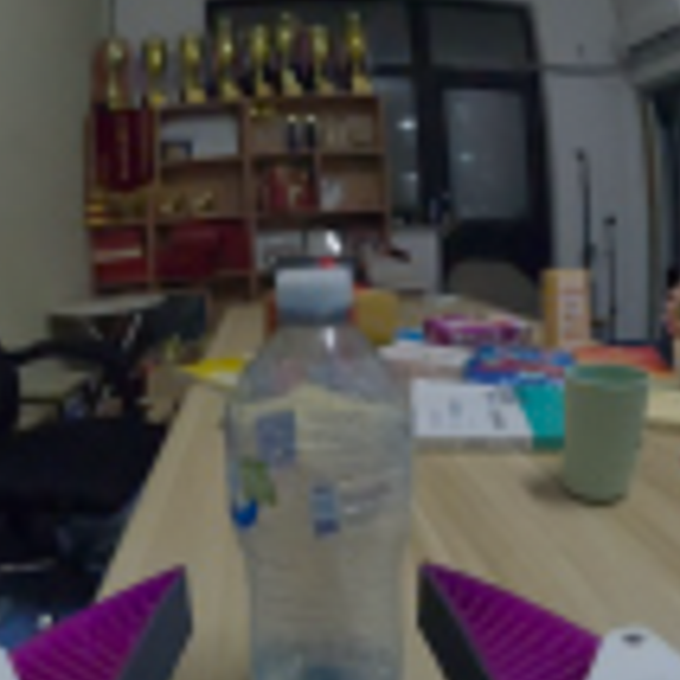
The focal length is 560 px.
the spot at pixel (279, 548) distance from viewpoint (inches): 7.7
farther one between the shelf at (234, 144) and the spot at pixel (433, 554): shelf at (234, 144)
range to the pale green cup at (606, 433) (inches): 17.0
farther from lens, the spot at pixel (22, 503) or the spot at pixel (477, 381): spot at pixel (22, 503)
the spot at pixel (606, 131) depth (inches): 145.3
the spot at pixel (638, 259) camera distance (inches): 153.1
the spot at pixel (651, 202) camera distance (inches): 148.1
